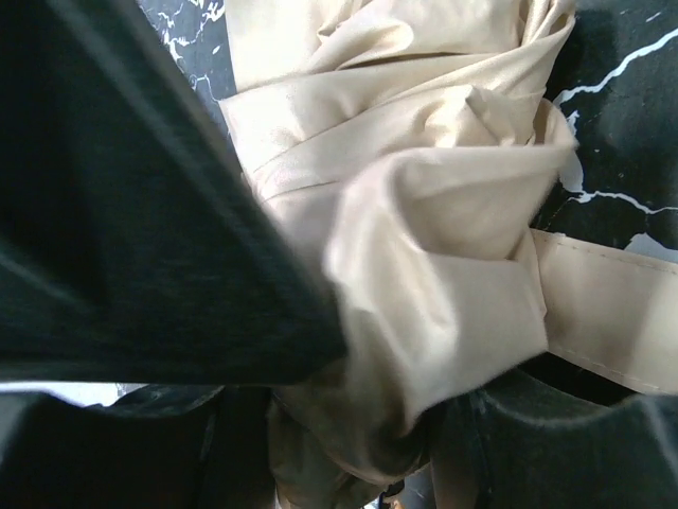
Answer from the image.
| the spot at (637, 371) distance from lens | 10.0 centimetres |
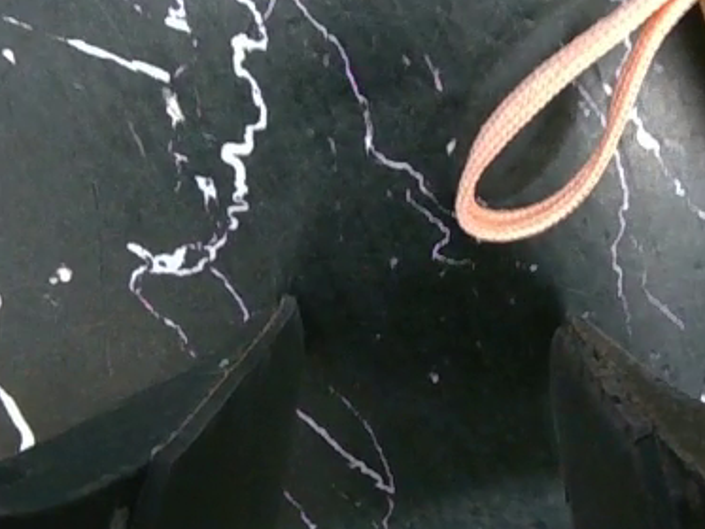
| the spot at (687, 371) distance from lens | 14.9 centimetres |
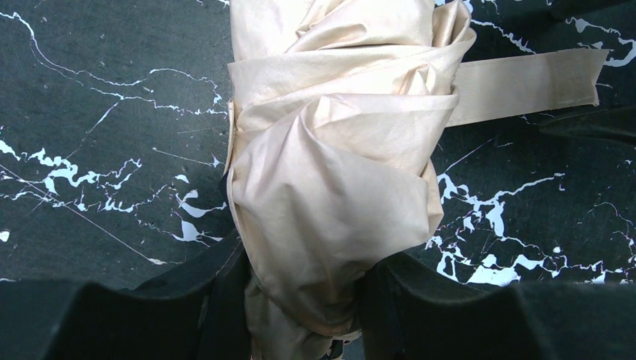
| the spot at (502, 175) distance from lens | 17.2 centimetres |
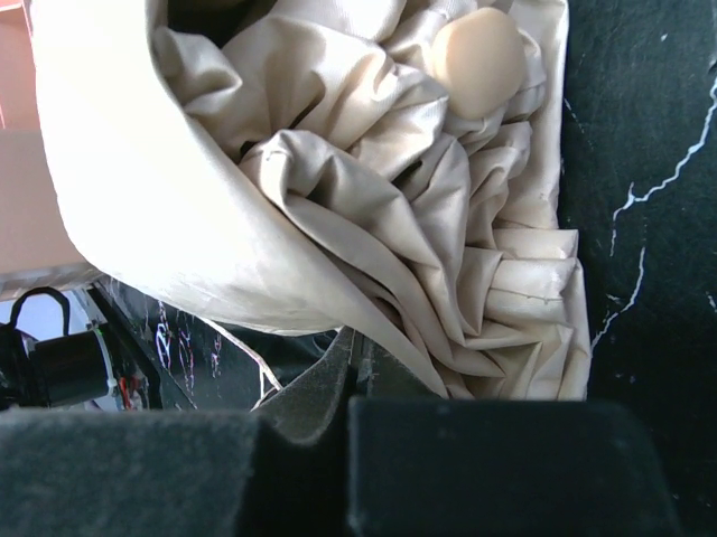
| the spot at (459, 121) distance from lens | 9.0 centimetres |
